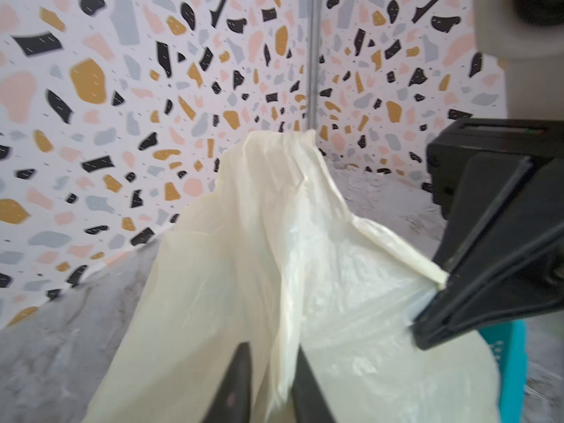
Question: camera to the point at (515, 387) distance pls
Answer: 10.0 in

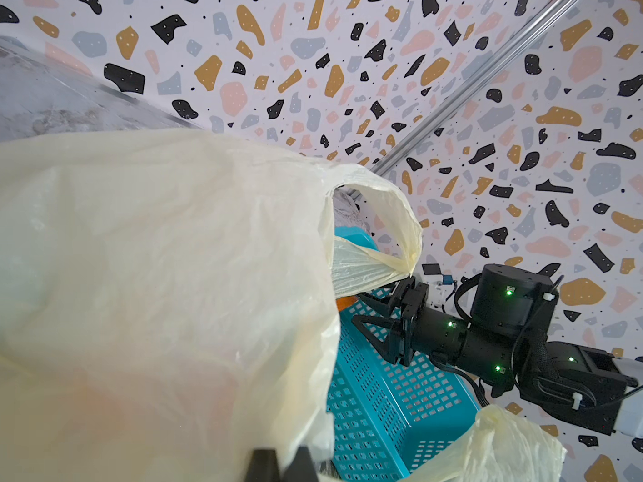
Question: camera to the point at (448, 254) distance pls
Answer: 33.0 in

